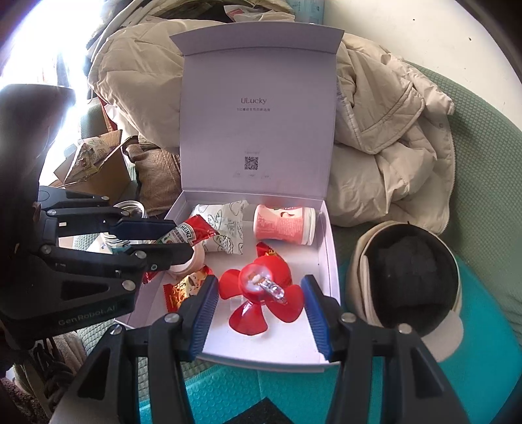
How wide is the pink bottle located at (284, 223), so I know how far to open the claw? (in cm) 4.4
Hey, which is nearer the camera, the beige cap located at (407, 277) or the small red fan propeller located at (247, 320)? small red fan propeller
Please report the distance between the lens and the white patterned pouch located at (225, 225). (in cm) 26.0
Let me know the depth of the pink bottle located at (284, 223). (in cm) 26.3
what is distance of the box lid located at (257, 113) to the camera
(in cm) 24.1
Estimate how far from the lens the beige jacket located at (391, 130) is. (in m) 0.265
